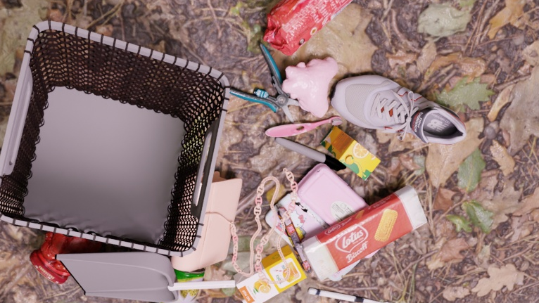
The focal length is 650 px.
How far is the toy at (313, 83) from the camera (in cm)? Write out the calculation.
Edges: (316, 58), (317, 117)
Physical span parallel to the image plane ≈ 9.5 cm
Span in pixels = √((317 - 316)² + (117 - 58)²) = 59 px
Depth = focal length × physical span / span in pixels = 650 × 9.5 / 59 = 104.7 cm
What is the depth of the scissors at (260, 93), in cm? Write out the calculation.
Edges: (229, 92), (292, 119)
Physical span parallel to the image plane ≈ 11.1 cm
Span in pixels = √((292 - 229)² + (119 - 92)²) = 69 px
Depth = focal length × physical span / span in pixels = 650 × 11.1 / 69 = 104.6 cm
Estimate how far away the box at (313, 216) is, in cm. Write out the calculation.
Edges: (285, 195), (358, 262)
Physical span parallel to the image plane ≈ 17.9 cm
Span in pixels = √((358 - 285)² + (262 - 195)²) = 99 px
Depth = focal length × physical span / span in pixels = 650 × 17.9 / 99 = 117.5 cm
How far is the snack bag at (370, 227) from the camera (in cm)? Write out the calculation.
Edges: (307, 265), (419, 201)
Physical span parallel to the image plane ≈ 22.7 cm
Span in pixels = √((419 - 307)² + (265 - 201)²) = 129 px
Depth = focal length × physical span / span in pixels = 650 × 22.7 / 129 = 114.4 cm
